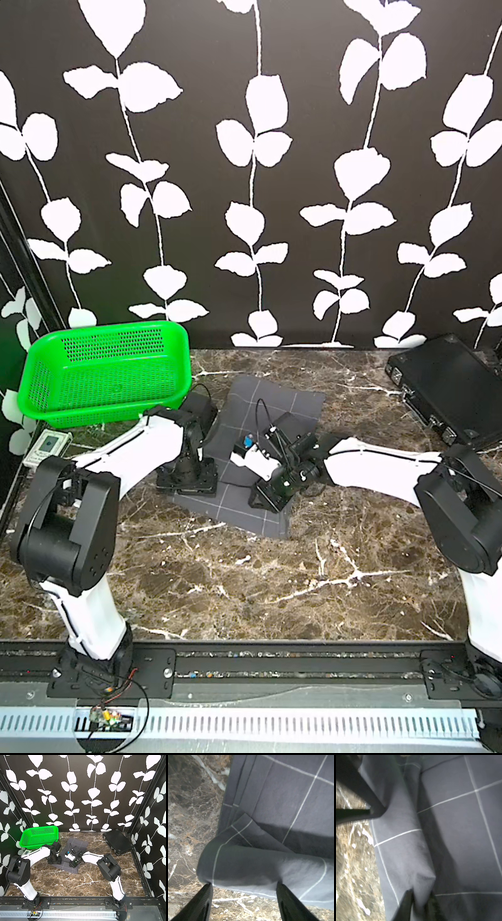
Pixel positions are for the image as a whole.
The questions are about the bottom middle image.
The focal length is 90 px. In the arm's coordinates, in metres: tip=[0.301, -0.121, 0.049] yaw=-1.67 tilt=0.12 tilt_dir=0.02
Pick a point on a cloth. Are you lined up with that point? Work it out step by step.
Cloth: at (316, 805)
Going straight down, the gripper lands at: (246, 865)
Offset right in the image: about 0.067 m
Offset up in the image: about 0.076 m
Image right, in the arm's axes = (cos(yaw), sin(yaw)) = (cos(-1.67), sin(-1.67)) = (-0.099, -0.995)
Image up, in the arm's axes = (-sin(yaw), cos(yaw)) = (0.995, -0.099)
Move = offset right * image right + offset up * image up = 0.067 * (-0.099, -0.995) + 0.076 * (0.995, -0.099) = (0.069, -0.074) m
New position = tip + move = (0.301, -0.121) + (0.069, -0.074) = (0.370, -0.195) m
Length of the move = sqrt(0.069^2 + (-0.074)^2) = 0.101 m
Lined up (within 0.02 m)? 0.101 >= 0.02, so no
